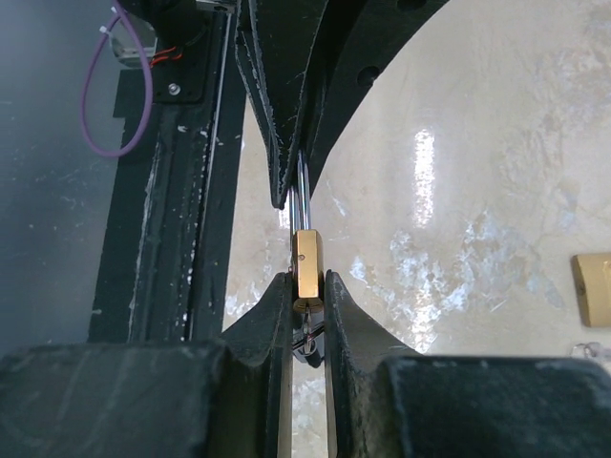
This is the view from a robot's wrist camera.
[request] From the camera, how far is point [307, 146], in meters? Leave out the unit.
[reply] 0.16
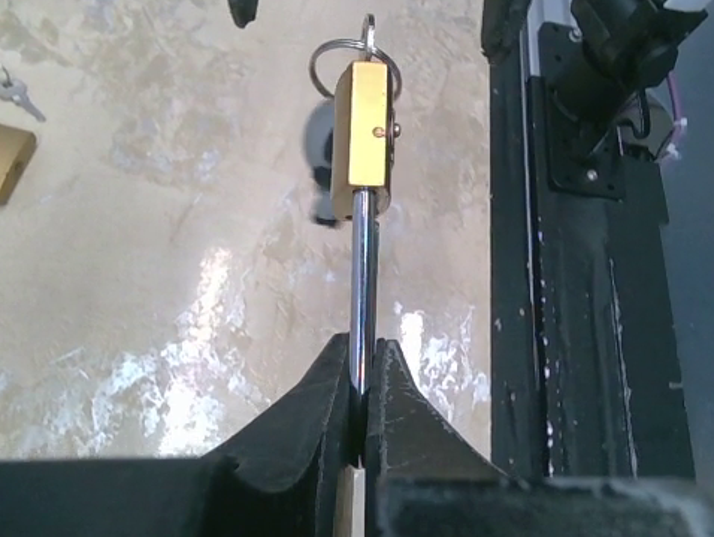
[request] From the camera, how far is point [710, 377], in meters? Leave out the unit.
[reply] 0.43
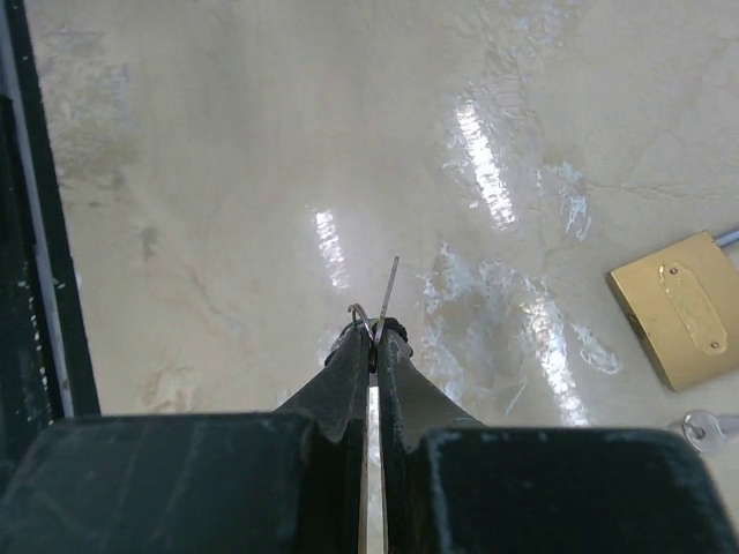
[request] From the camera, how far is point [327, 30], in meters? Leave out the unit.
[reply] 0.31
